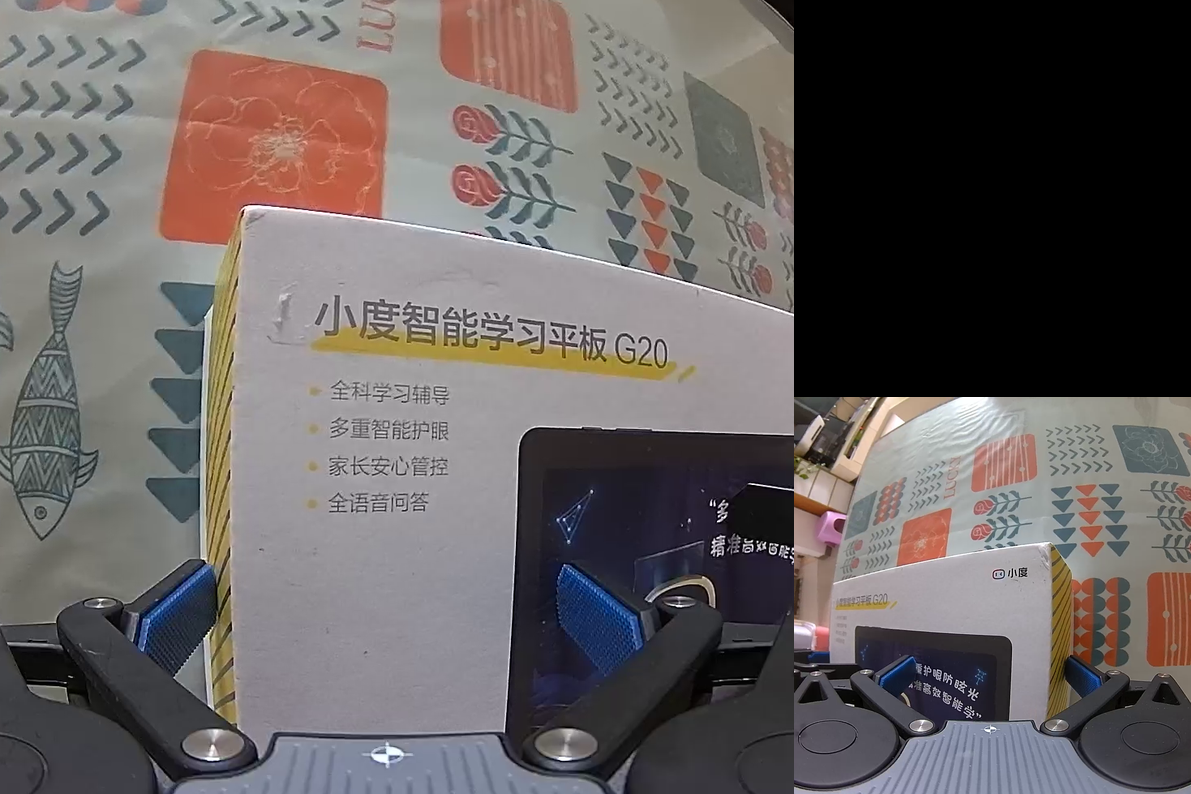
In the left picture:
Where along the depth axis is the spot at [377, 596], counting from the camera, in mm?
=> 127 mm.
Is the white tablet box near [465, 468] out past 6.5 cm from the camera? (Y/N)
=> Y.
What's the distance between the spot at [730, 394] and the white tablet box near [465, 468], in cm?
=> 10.2 cm.
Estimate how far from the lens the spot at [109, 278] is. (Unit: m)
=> 0.223 m.
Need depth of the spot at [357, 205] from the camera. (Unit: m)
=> 0.272 m.
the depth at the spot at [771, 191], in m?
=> 0.447 m.
